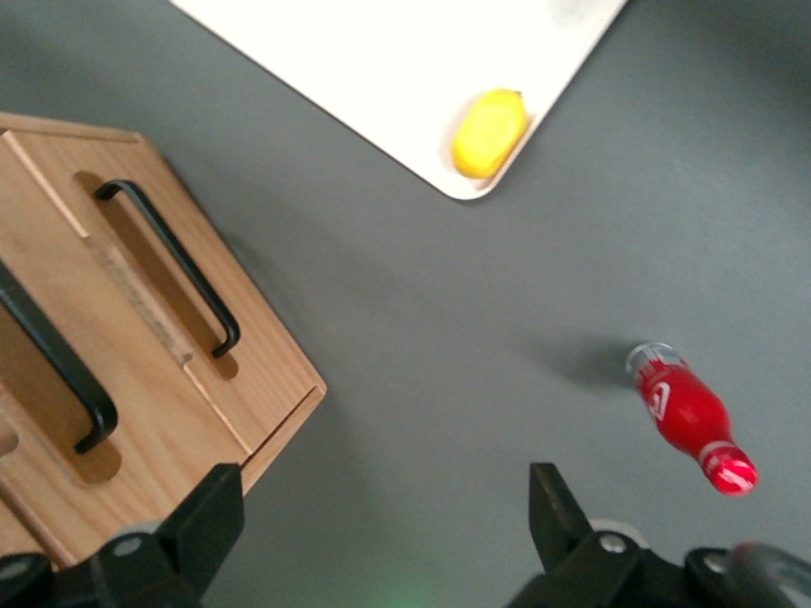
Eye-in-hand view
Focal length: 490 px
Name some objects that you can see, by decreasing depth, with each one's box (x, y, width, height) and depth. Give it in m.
- white tray: [171, 0, 455, 200], 0.456 m
- yellow lemon: [451, 89, 77, 90], 0.413 m
- wooden drawer cabinet: [0, 114, 326, 451], 0.395 m
- red bottle: [626, 343, 132, 154], 0.377 m

